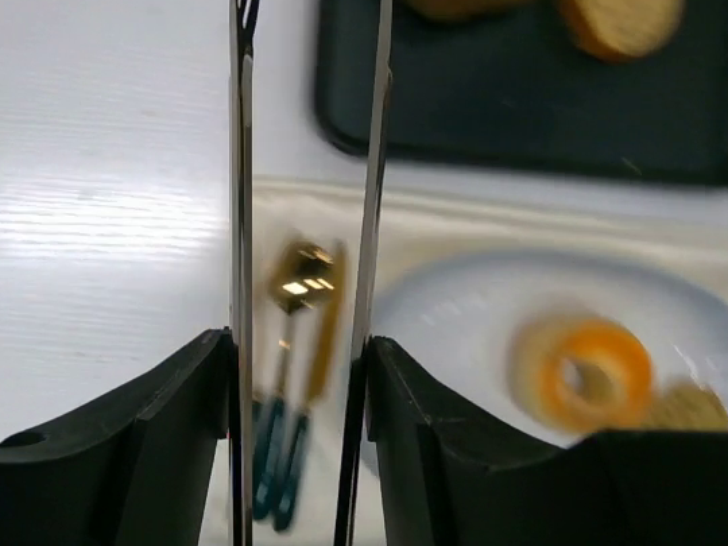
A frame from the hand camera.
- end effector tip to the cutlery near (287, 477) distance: 9.0 inches.
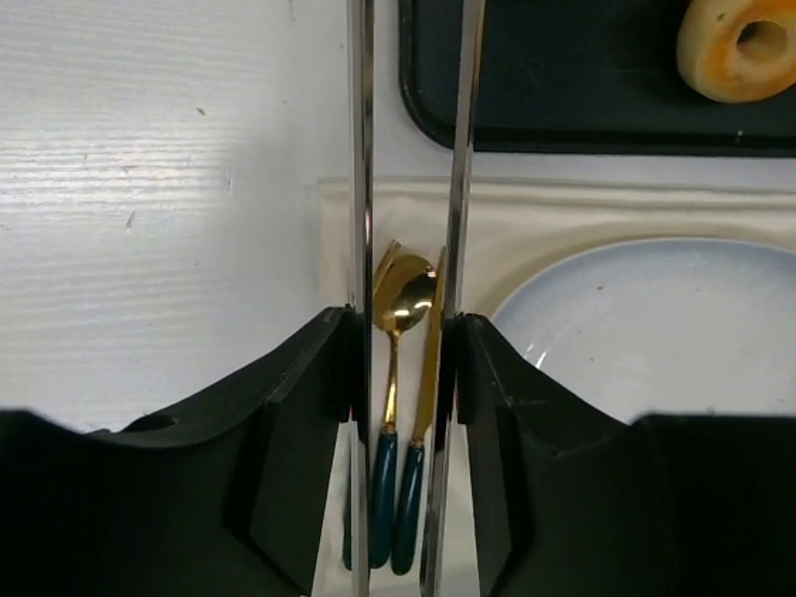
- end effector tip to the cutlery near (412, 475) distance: 8.0 inches.
